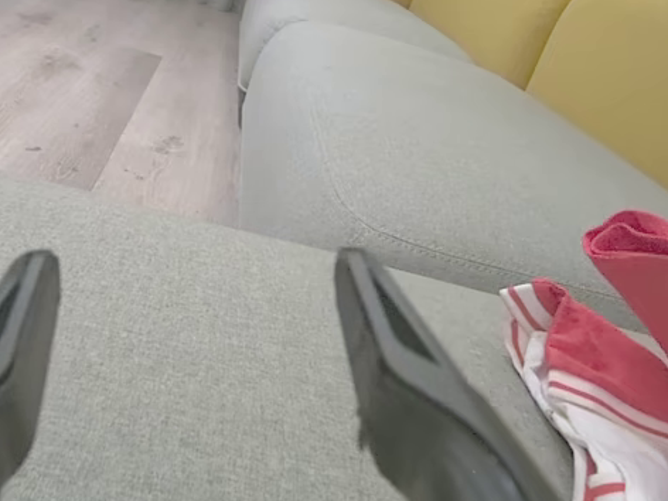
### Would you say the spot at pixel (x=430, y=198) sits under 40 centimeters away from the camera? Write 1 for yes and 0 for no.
0

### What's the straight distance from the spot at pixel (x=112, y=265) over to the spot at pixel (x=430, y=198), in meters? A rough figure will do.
0.39 meters.

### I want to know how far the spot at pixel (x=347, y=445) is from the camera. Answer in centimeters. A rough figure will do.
27 centimeters.

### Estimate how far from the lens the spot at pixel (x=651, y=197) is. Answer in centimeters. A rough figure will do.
94 centimeters.

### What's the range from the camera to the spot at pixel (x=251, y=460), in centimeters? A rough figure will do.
25 centimeters.

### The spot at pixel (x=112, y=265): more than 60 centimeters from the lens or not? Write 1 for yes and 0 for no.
0

